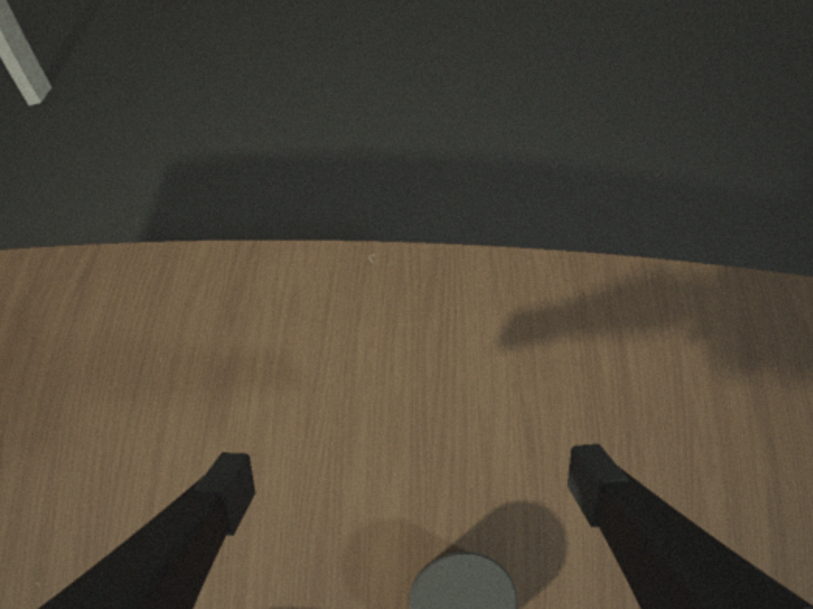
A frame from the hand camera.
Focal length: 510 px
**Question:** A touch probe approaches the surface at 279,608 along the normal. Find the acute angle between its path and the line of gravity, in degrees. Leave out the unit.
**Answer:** 0

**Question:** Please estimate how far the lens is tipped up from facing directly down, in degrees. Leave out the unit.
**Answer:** 29

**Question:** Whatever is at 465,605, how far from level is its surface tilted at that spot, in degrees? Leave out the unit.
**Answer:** 0

